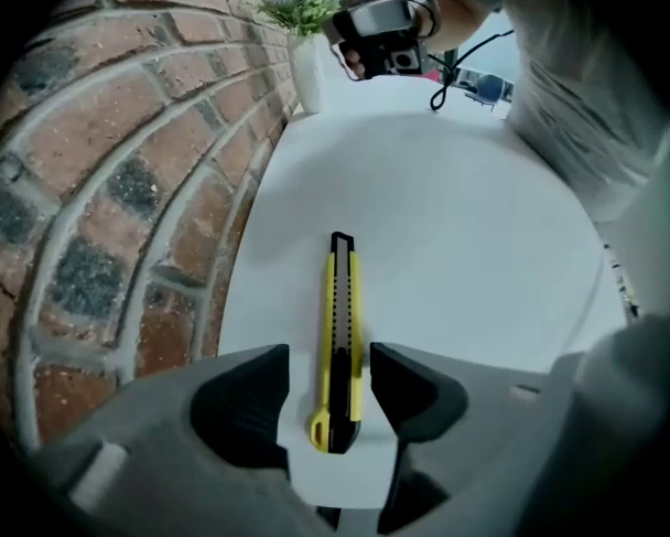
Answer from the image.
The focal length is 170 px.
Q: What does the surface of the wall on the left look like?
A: It has rows of reddish-brown and dark bricks separated by pale grey mortar lines.
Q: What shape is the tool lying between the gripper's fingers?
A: Long, narrow and straight
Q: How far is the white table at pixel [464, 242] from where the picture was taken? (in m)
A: 0.144 m
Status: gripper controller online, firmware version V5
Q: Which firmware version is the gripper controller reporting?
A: Version V5
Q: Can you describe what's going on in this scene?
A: A gripper with black fingertips is positioned around a yellow and black utility knife lying on a white table. A brick wall runs along the left, with a green plant in a pale vase near the far end. In the background, a person in a light-coloured top is holding a dark device.
